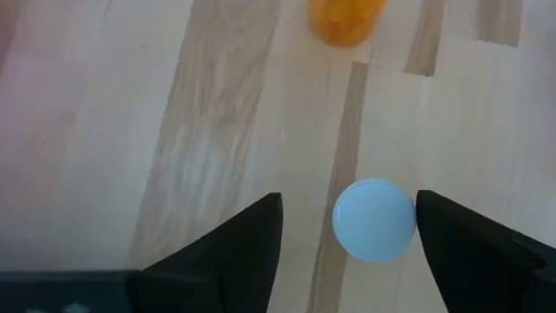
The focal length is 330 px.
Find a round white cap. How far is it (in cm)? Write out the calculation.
Position in the image: (373, 212)
Endpoints: (332, 220), (415, 220)
Span in the image = 415 - 332 = 83 px
Physical span ≈ 2.6 cm
Depth = focal length * physical span / span in the image = 330 * 2.6 / 83 = 10.3 cm
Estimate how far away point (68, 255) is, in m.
0.155
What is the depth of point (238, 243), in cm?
6.9
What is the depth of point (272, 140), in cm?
16.7
